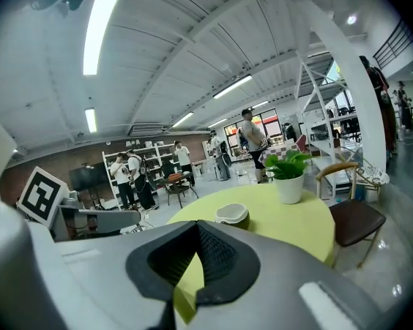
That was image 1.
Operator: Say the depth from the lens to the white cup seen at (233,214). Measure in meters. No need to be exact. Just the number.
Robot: 0.3
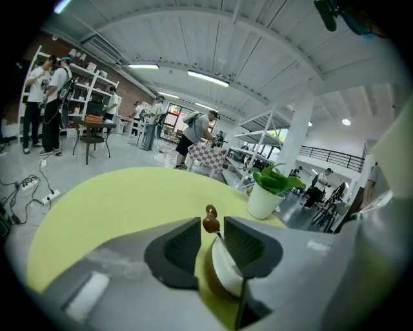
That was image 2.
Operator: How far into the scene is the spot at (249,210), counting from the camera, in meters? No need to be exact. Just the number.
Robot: 0.3
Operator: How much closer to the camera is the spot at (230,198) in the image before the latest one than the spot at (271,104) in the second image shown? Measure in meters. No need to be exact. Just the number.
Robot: 1.6
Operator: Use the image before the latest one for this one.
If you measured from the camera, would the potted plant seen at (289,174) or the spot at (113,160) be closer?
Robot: potted plant seen at (289,174)
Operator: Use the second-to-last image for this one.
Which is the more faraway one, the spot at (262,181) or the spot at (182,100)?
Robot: spot at (182,100)
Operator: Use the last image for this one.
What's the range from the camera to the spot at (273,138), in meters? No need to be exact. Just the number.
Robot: 1.5
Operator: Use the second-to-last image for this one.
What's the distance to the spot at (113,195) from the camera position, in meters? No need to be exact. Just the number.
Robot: 2.9
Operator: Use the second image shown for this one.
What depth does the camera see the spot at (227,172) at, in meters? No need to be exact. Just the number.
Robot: 3.2
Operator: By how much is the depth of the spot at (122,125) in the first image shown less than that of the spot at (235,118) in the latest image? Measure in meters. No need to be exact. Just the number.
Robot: 1.3
